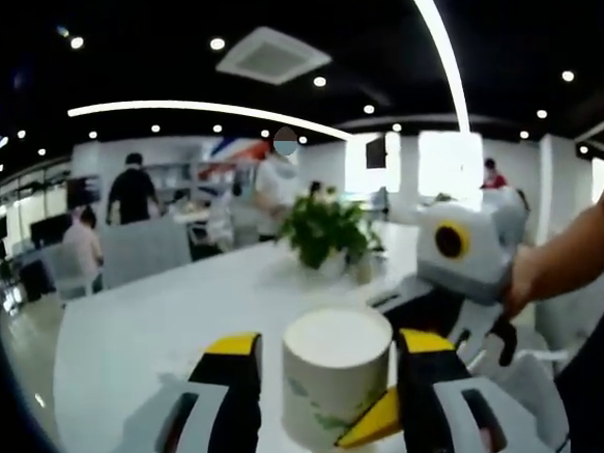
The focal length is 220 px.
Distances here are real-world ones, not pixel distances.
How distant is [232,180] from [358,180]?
3.529 meters

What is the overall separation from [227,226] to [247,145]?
12.423ft

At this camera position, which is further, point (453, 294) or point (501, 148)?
point (501, 148)

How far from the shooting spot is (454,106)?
3175mm

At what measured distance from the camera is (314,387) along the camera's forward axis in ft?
0.249

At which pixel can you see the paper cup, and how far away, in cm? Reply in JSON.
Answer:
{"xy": [335, 384], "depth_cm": 7.2}

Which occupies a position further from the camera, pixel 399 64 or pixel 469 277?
pixel 399 64

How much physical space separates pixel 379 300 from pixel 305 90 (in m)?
4.319

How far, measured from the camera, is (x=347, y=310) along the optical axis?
110mm

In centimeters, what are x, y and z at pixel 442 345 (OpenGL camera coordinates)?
(5.9, -5.0, -7.0)

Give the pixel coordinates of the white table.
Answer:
[136,337]

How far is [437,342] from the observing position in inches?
2.90

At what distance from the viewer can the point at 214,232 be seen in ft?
8.830

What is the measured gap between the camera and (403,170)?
529.1 cm

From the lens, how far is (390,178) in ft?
18.377

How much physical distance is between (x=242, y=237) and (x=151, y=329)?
1914 millimetres

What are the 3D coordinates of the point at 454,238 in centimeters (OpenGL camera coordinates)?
(10.1, -0.7, -12.2)

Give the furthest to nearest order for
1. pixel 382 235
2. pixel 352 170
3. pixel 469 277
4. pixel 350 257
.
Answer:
pixel 352 170
pixel 382 235
pixel 350 257
pixel 469 277

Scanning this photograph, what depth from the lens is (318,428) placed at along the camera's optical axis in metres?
0.078
